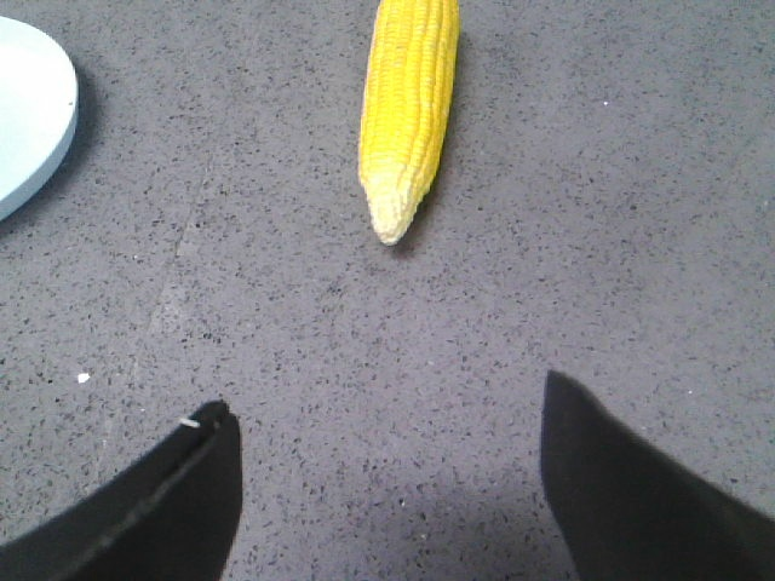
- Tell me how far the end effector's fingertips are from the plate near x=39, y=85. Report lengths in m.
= 0.353
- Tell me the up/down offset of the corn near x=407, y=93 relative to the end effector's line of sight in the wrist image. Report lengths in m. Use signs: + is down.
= -0.051
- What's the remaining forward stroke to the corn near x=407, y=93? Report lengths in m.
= 0.224
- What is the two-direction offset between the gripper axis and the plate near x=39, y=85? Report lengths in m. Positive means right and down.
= -0.211, -0.052
